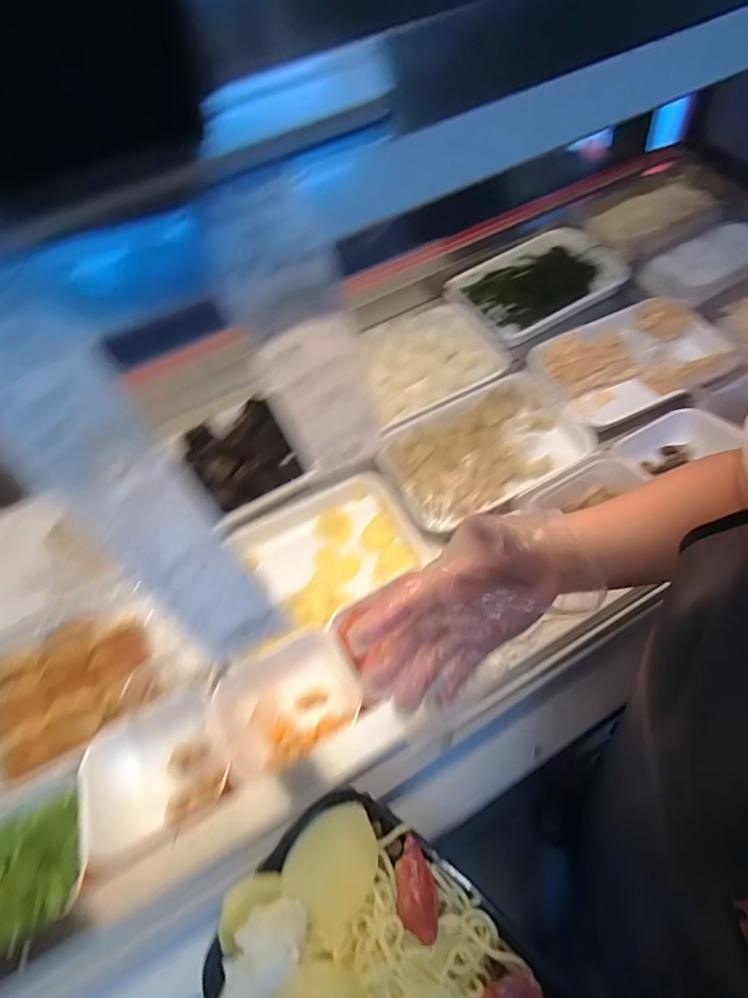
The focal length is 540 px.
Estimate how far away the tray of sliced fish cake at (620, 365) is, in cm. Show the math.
Opposite edges: (558, 397), (711, 325)
Physical size ≈ 28.0 cm
Apparent size = sqrt((711 - 558)^2 + (397 - 325)^2) = 169 px
Distance from the camera = focal length * physical size / apparent size = 540 * 28.0 / 169 = 89.5 cm
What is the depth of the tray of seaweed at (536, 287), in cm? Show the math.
Opposite edges: (445, 289), (629, 271)
Physical size ≈ 35.0 cm
Apparent size = sqrt((629 - 445)^2 + (289 - 271)^2) = 185 px
Distance from the camera = focal length * physical size / apparent size = 540 * 35.0 / 185 = 102.2 cm
